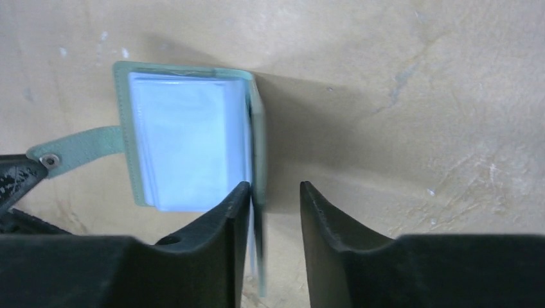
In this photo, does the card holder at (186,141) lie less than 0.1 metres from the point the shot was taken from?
No.
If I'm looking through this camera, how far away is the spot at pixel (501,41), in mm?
117 millimetres.
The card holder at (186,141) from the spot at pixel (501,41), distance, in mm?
165 millimetres.
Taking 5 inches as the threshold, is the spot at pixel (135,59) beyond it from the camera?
Yes.
